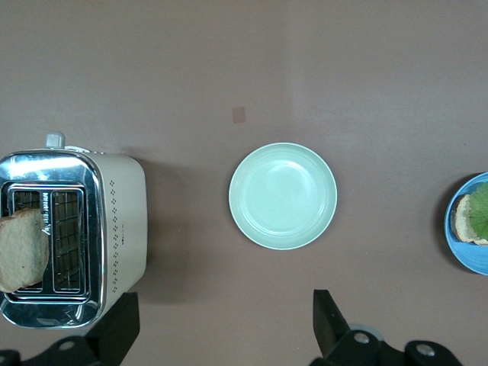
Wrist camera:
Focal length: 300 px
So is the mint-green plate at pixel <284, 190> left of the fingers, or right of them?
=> right
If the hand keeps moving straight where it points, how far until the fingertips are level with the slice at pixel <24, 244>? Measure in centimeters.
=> 22.1
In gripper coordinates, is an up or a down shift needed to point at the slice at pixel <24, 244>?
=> down
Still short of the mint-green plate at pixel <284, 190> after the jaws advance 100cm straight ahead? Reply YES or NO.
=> NO
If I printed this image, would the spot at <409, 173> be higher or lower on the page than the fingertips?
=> higher
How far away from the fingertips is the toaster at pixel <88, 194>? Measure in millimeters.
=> 306
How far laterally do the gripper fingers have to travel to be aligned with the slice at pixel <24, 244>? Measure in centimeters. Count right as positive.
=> -28.4
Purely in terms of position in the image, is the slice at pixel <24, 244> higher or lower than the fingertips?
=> higher
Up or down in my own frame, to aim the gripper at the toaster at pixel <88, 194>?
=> up
